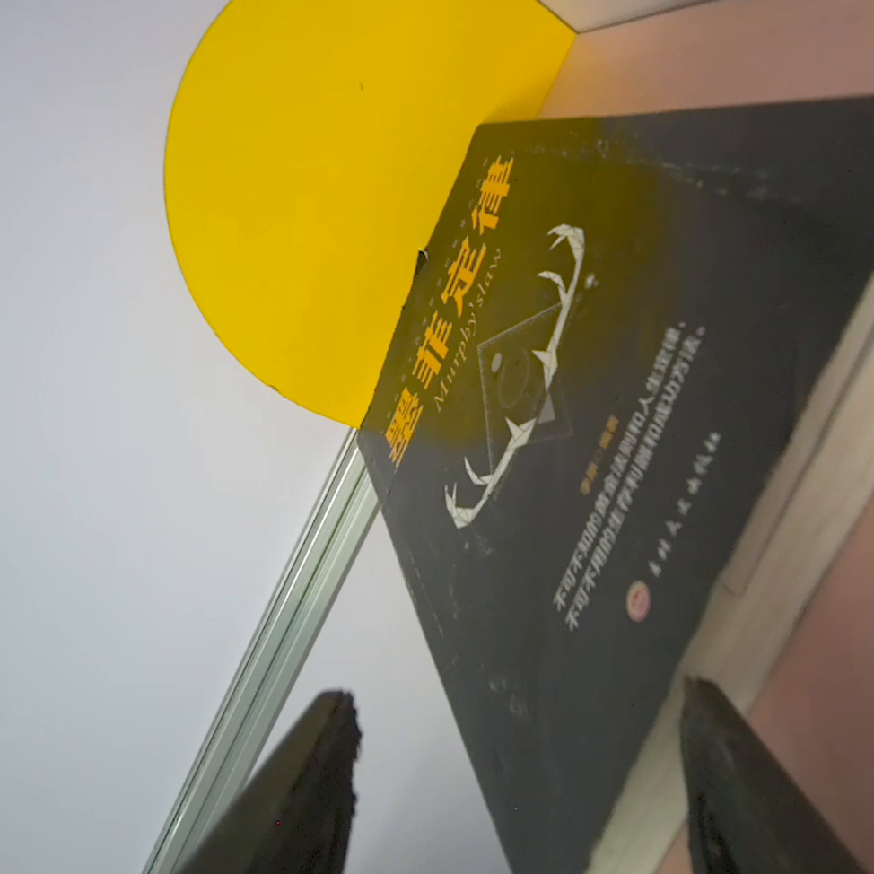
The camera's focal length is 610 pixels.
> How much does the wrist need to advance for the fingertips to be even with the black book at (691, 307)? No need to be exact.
About 2in.
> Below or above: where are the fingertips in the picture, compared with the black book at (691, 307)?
Below.
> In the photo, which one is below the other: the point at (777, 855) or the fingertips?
The point at (777, 855).
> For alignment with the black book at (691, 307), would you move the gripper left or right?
Right.
